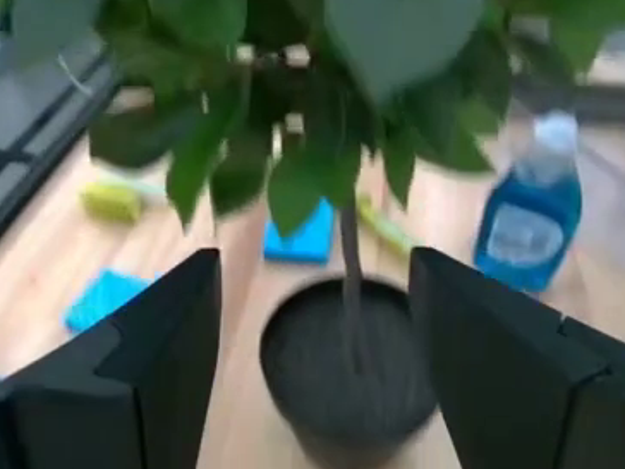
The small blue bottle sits 39.1 cm from the gripper's fingertips.
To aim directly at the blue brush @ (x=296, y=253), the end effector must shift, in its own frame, down.
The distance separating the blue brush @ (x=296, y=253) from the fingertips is 42.3 cm.
